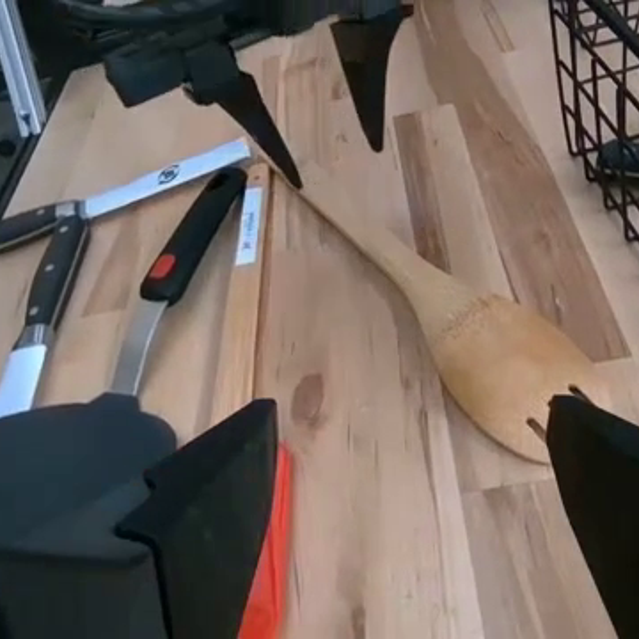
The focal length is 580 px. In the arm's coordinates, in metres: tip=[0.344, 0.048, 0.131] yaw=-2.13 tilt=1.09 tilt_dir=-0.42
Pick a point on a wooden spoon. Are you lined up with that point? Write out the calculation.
Wooden spoon: at (508, 361)
Where the gripper would land, going straight down: (495, 608)
Error right in the picture: about 0.021 m
Error up in the picture: about 0.100 m
Picture right, in the arm's axes = (cos(yaw), sin(yaw)) = (cos(-2.13), sin(-2.13)) = (-0.531, -0.848)
Picture up, in the arm's axes = (-sin(yaw), cos(yaw)) = (0.848, -0.531)
Move = error right * picture right + error up * picture up = 0.021 * (-0.531, -0.848) + 0.100 * (0.848, -0.531) = (0.074, -0.071) m
New position = tip + move = (0.344, 0.048) + (0.074, -0.071) = (0.418, -0.023) m
Distance to move = sqrt(0.074^2 + (-0.071)^2) = 0.103 m
Lined up (within 0.02 m)? 0.103 >= 0.02, so no
